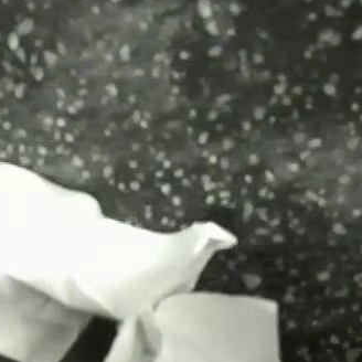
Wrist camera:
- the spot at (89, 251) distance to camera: 149 mm.
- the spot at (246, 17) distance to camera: 135 mm.
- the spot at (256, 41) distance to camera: 137 mm.
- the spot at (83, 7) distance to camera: 135 mm.
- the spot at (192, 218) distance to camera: 155 mm.
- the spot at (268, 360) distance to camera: 150 mm.
